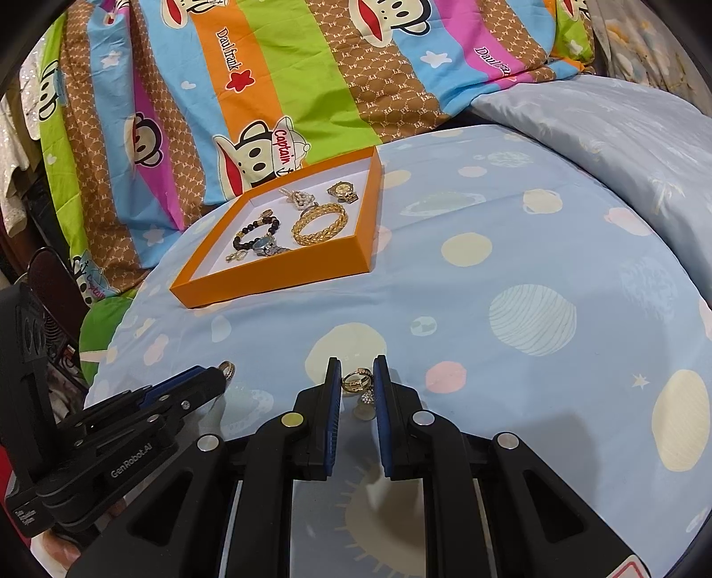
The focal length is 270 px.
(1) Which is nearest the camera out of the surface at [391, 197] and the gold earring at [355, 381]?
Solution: the gold earring at [355, 381]
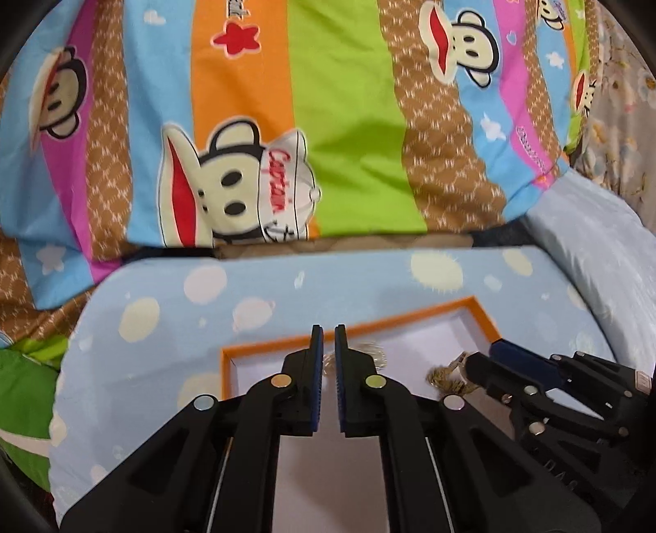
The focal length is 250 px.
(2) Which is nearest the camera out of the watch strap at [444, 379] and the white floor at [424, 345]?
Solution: the watch strap
